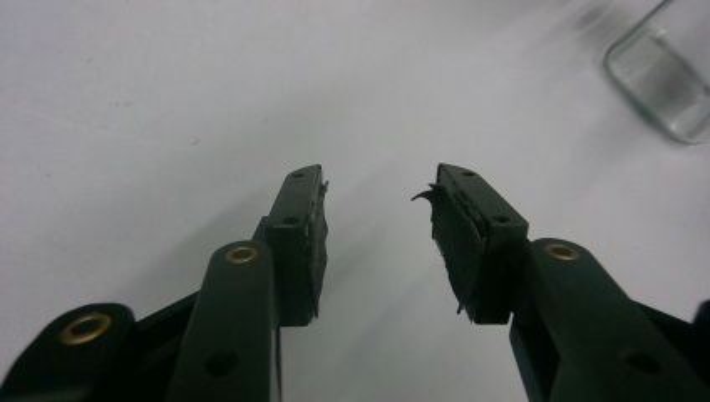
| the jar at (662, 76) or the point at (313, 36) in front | the point at (313, 36) |
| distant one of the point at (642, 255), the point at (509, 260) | the point at (642, 255) |
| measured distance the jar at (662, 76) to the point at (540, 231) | 151 mm |
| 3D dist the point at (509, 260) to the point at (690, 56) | 269 mm |
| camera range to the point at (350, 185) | 154 mm |
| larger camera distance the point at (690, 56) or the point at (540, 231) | the point at (690, 56) |
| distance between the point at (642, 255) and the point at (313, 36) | 192 mm |
